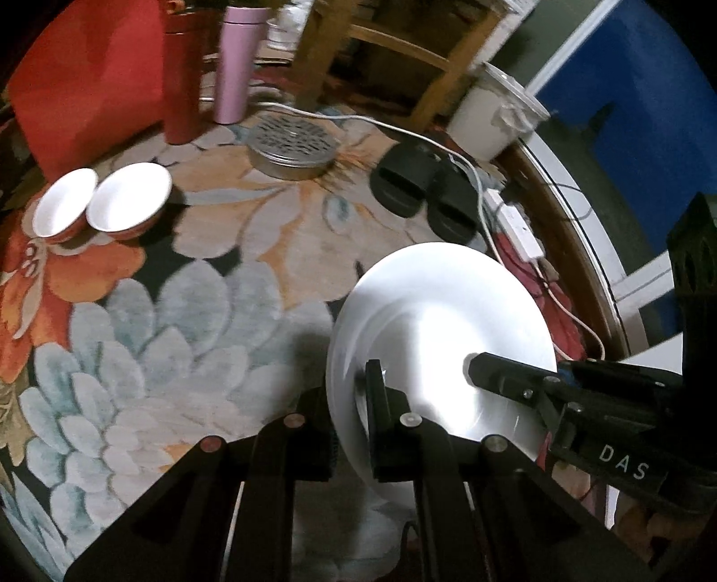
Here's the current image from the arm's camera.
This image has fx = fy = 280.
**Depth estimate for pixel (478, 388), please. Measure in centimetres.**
13.4 centimetres.

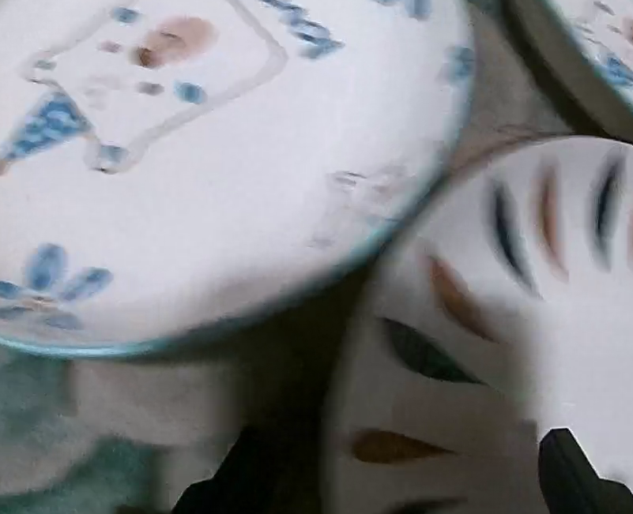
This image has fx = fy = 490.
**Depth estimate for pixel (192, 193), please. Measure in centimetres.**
13.1 centimetres.

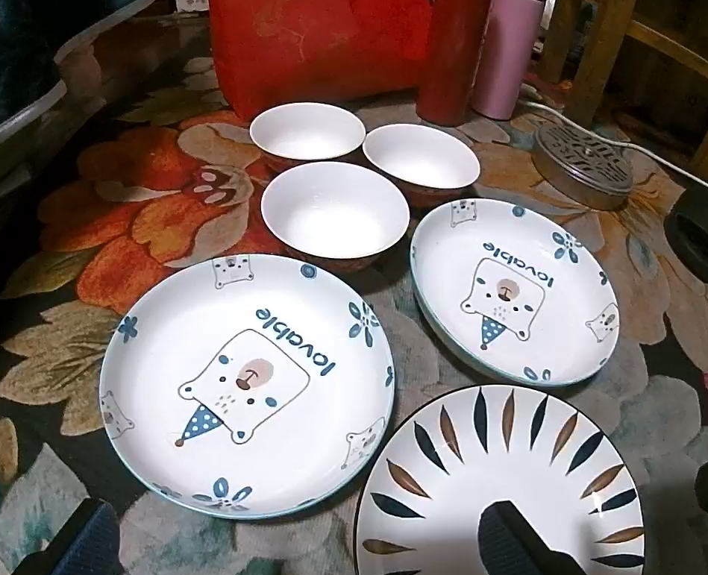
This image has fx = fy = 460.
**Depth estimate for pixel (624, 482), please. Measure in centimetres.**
25.4 centimetres.

